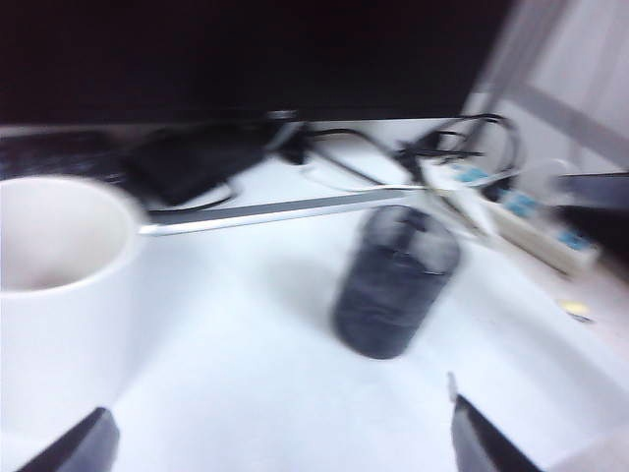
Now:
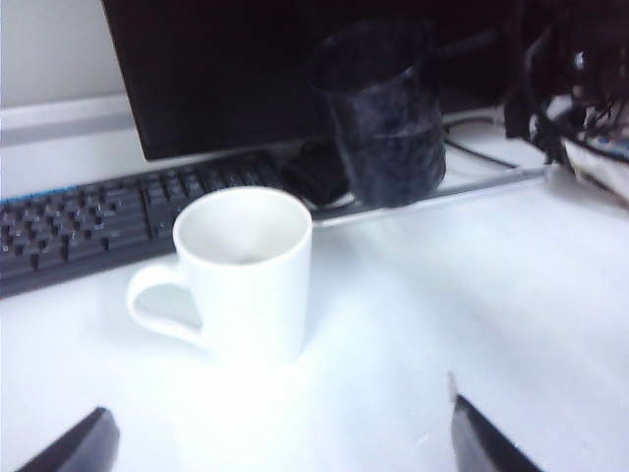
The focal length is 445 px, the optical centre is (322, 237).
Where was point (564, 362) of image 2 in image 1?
[419, 392]
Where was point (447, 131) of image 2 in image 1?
[317, 139]
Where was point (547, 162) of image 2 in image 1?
[412, 183]
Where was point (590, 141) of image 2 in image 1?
[445, 166]
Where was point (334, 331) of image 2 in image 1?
[170, 365]
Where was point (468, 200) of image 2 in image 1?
[334, 213]
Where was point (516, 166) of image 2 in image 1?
[382, 183]
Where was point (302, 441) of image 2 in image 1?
out of view
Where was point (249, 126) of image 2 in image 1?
[75, 99]
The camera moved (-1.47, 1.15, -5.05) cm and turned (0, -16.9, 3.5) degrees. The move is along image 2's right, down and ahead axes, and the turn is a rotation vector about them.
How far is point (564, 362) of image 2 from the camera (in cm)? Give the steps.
Match in image 1: (419, 392)
Lens distortion: small
With the camera's turn undone = (419, 392) rotated by (0, 16.9, -3.5) degrees = (582, 400)
Shift in y = 400 - 362 = 38 px
Pixels from centre = 400 - 237 = 163 px
Depth = (focal length * move down - pixels from centre * move ahead) / shift = (445 * 1.15 - 163 * (-5.05)) / 38 = (511.75 - (-823.15)) / 38 = 1334.9 / 38 = 35.1 cm
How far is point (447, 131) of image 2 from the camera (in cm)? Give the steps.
Match in image 1: (317, 139)
Lens distortion: small
With the camera's turn undone = (317, 139) rotated by (0, 16.9, -3.5) degrees = (445, 132)
Shift in x = 445 - 447 = -2 px, too small to triangulate
Depth: about 64.0 cm
